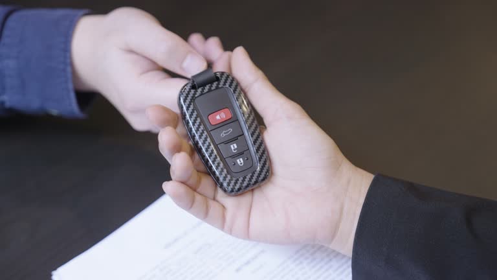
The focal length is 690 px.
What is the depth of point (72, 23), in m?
0.535
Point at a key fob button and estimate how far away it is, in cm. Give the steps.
Pixel: (226, 132)
Endpoints: (212, 137), (240, 127)
Size in the image = √((240 − 212)² + (137 − 127)²) = 30 px
Physical size ≈ 2.0 cm
Depth = focal length × physical size / size in the image = 690 × 2.0 / 30 = 46.0 cm
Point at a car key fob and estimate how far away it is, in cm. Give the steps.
Pixel: (224, 131)
Endpoints: (197, 74), (250, 188)
Size in the image = √((250 − 197)² + (188 − 74)²) = 126 px
Physical size ≈ 8.4 cm
Depth = focal length × physical size / size in the image = 690 × 8.4 / 126 = 46.0 cm
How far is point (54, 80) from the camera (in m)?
0.531
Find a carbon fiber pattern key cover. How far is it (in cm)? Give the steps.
Pixel: (209, 144)
Endpoints: (191, 81), (249, 188)
Size in the image = √((249 − 191)² + (188 − 81)²) = 122 px
Physical size ≈ 8.1 cm
Depth = focal length × physical size / size in the image = 690 × 8.1 / 122 = 45.8 cm
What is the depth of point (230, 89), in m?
0.467
